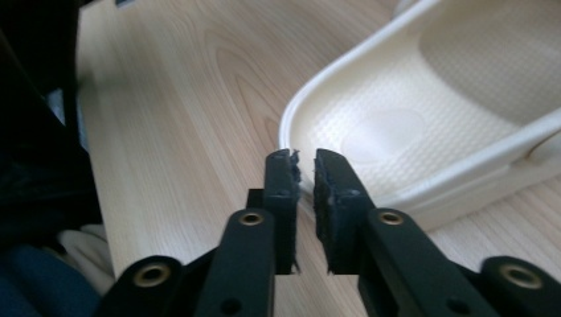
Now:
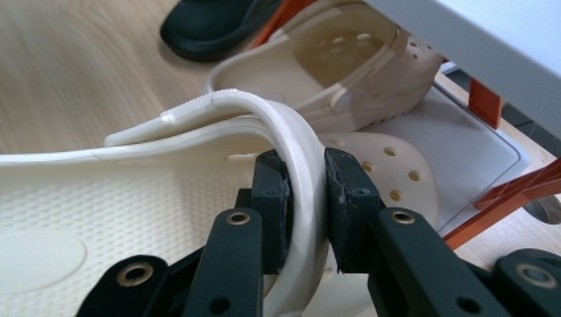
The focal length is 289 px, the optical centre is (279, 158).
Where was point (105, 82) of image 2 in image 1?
[345, 23]
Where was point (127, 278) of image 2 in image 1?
on the gripper
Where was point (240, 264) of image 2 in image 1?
on the gripper
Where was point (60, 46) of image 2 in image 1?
out of view
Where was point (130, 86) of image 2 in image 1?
[377, 21]
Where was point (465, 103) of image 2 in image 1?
out of view
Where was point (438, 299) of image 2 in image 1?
on the gripper
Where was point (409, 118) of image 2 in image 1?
out of view
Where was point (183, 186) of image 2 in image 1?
out of view
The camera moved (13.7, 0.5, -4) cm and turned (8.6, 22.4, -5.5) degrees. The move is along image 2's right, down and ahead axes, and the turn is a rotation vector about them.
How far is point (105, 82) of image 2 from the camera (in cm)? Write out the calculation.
Same point in image 1: (345, 23)
Lens distortion: small
Corrected for the turn = (345, 23) rotated by (-8.6, -22.4, 5.5) degrees = (240, 76)
Disparity in x = 240 − 105 = 135 px
Pixels from centre = 240 − 279 = -39 px
Depth = (focal length × move right − pixels from centre × move ahead) ÷ disparity = (289 × 13.7 − (-39) × (-4)) ÷ 135 = (3959.3 − 156) ÷ 135 = 3803.3 ÷ 135 = 28.2 cm
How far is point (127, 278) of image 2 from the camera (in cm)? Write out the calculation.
Same point in image 1: it moves with the camera, so can't triangulate
Estimated depth ≈ 5.7 cm
